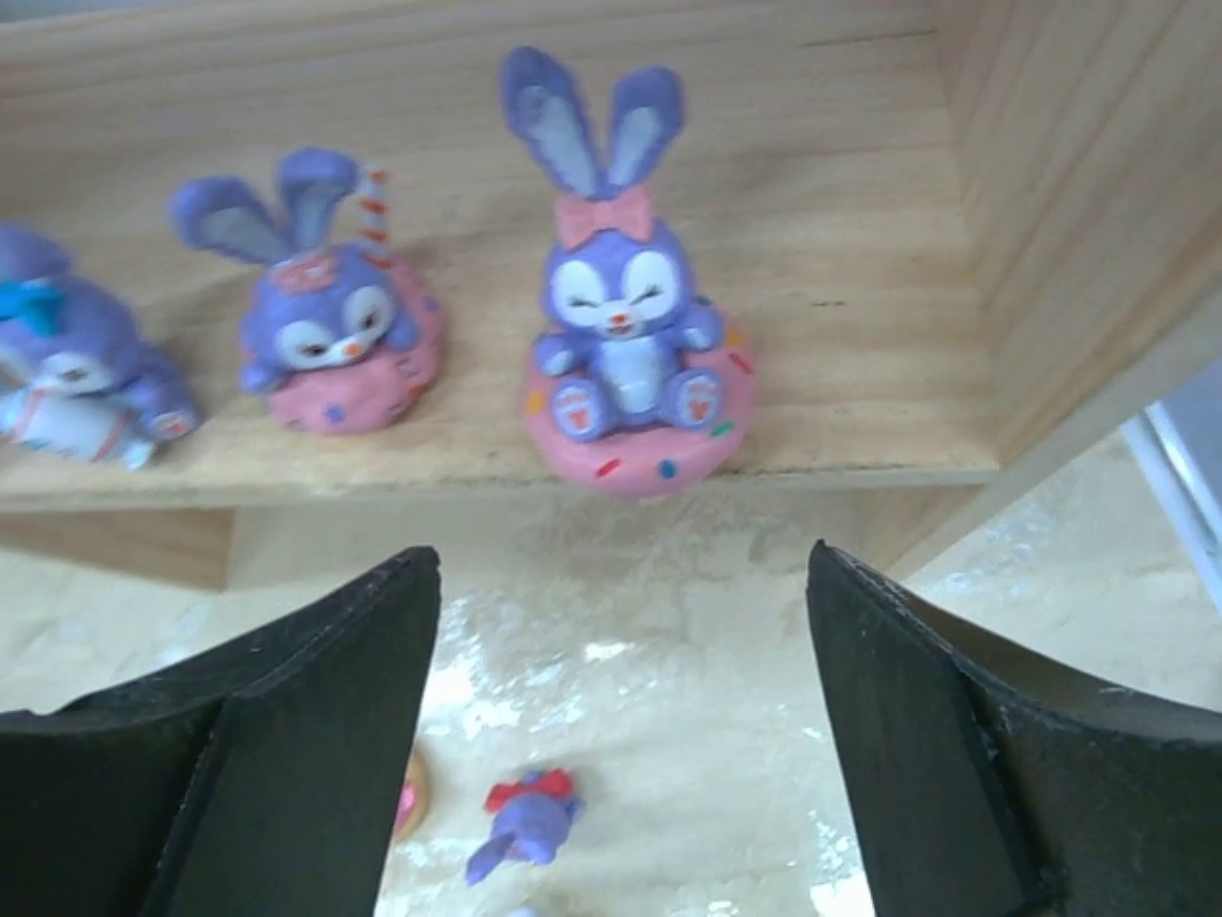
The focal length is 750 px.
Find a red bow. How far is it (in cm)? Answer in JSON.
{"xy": [583, 218], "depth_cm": 17.0}
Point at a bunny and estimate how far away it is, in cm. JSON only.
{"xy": [625, 306], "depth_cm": 17.7}
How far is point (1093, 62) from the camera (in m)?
0.140
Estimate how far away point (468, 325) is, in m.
0.228
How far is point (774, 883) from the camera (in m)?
0.362
